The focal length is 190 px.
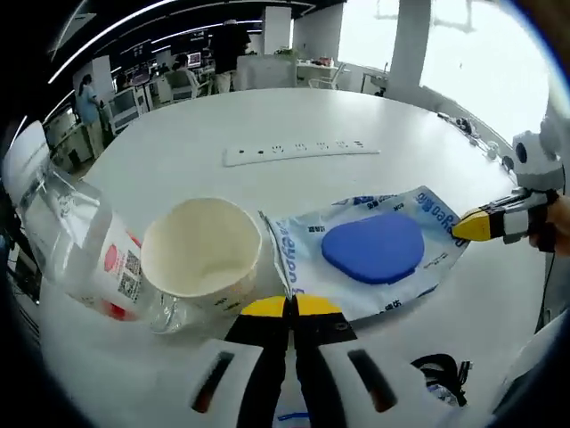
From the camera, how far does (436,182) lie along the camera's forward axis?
0.290 metres

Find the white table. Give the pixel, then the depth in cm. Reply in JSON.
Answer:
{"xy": [267, 116], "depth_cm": 43.2}

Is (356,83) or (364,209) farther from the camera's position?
(356,83)

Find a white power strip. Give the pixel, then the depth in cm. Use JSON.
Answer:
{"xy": [303, 150], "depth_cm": 31.7}

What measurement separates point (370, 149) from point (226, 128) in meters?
0.315

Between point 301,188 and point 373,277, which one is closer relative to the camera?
point 373,277

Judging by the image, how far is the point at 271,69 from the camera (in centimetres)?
110.4

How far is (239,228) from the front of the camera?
0.381 feet

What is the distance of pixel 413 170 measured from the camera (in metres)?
0.306

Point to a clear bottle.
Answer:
(80, 250)

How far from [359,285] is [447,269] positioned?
0.105 metres

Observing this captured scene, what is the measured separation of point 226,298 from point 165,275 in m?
0.043

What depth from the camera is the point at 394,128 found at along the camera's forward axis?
1.504 feet

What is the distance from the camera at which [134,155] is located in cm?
31.7

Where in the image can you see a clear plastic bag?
(356, 214)

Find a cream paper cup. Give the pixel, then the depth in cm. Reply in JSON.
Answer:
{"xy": [200, 254], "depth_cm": 13.8}

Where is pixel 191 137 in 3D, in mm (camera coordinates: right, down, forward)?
(-222, -166, 353)

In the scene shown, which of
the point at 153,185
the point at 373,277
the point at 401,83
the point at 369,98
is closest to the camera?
the point at 373,277

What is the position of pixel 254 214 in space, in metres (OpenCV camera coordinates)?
(-0.042, 0.002, 0.214)

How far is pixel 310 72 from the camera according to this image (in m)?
2.623

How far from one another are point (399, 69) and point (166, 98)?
16.300 feet

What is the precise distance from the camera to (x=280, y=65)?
108.7cm
